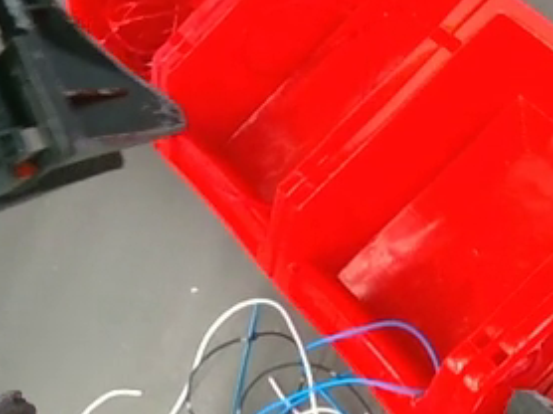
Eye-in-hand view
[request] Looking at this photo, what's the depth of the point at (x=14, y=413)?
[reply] 13.2 centimeters.
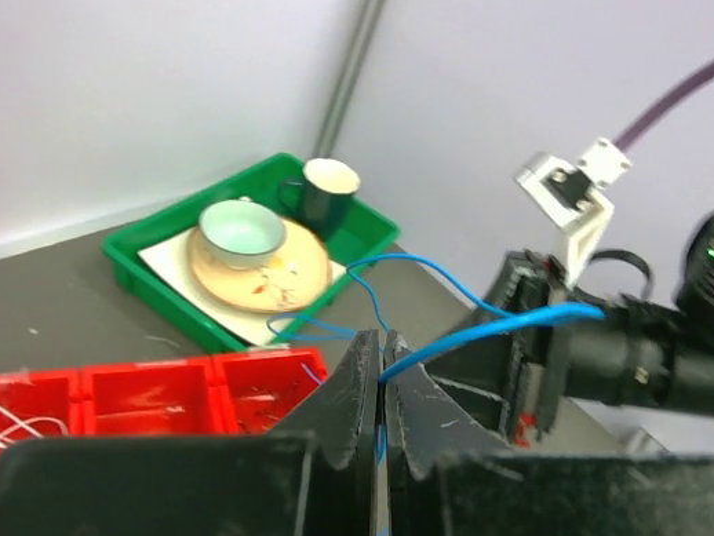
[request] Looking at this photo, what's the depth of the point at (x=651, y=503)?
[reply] 3.0 centimeters.
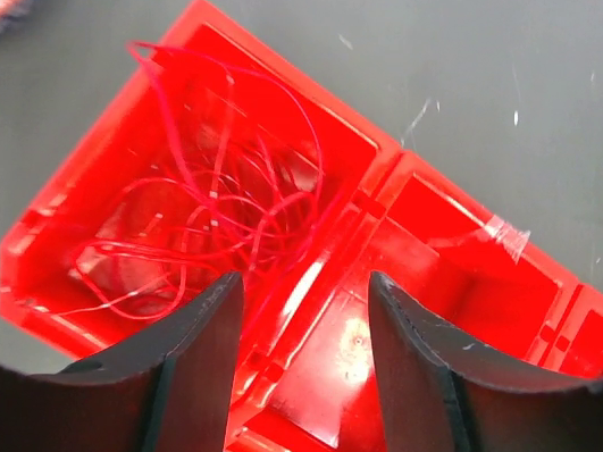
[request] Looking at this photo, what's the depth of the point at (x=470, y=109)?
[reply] 31.7 centimeters.
